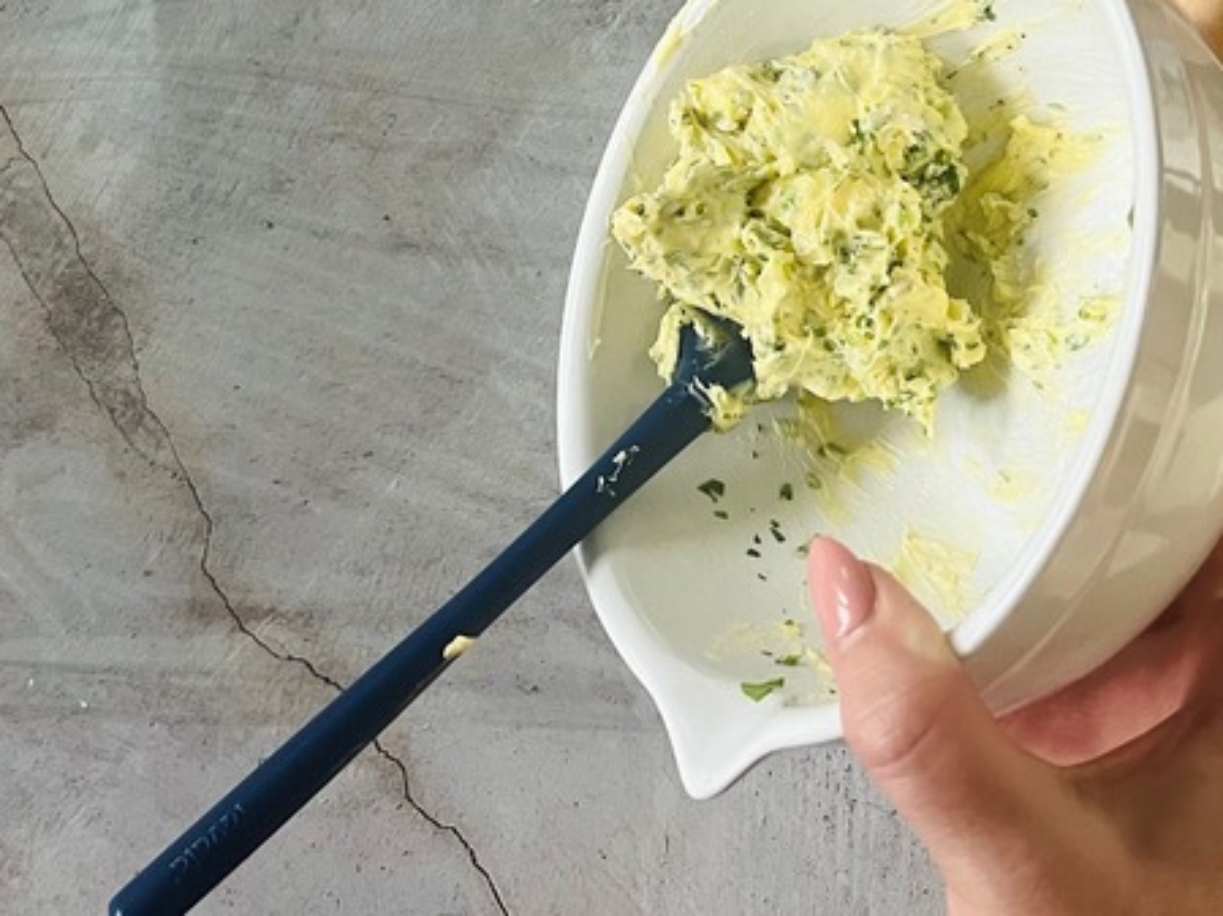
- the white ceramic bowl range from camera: 16.6 inches
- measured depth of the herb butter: 15.8 inches
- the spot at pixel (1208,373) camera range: 14.4 inches
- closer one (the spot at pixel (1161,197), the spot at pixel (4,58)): the spot at pixel (1161,197)
